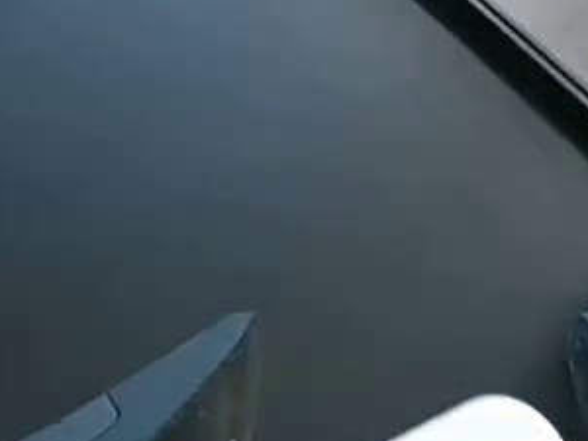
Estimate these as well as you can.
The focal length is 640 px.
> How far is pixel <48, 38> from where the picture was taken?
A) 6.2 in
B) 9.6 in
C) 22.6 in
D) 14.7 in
D
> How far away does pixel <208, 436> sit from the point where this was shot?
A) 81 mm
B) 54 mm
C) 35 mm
A
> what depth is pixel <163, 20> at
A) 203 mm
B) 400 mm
B
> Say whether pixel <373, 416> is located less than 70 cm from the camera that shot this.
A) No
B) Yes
B
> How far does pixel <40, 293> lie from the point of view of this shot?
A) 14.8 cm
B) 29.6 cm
B
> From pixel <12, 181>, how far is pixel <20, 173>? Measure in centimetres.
0.6 cm.
